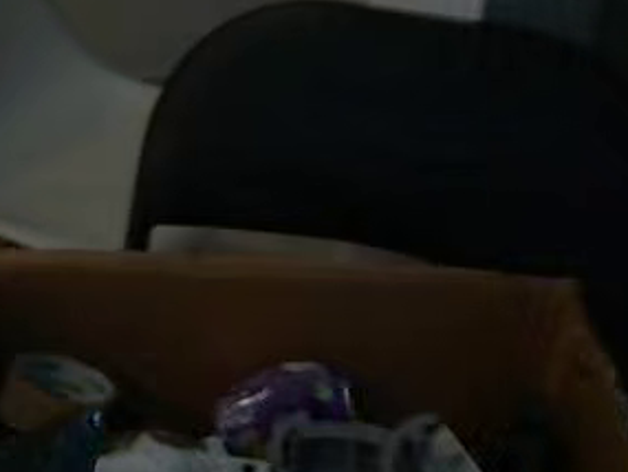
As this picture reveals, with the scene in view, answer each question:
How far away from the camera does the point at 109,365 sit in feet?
2.13

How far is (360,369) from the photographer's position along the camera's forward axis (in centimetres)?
65.8

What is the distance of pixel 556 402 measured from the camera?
61.0 cm

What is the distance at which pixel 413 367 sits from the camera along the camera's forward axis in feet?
2.16

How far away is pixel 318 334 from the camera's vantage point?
2.124 ft

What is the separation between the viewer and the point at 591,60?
656 millimetres

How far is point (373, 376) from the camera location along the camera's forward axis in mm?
660

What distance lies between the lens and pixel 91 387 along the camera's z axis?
2.065 ft

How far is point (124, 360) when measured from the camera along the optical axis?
25.54 inches

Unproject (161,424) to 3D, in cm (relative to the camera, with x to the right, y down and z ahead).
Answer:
(-11.6, 14.2, 67.1)

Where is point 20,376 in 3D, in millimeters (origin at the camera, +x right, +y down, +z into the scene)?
(-204, 97, 614)

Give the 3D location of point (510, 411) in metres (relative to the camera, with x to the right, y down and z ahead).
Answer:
(0.142, 0.127, 0.650)
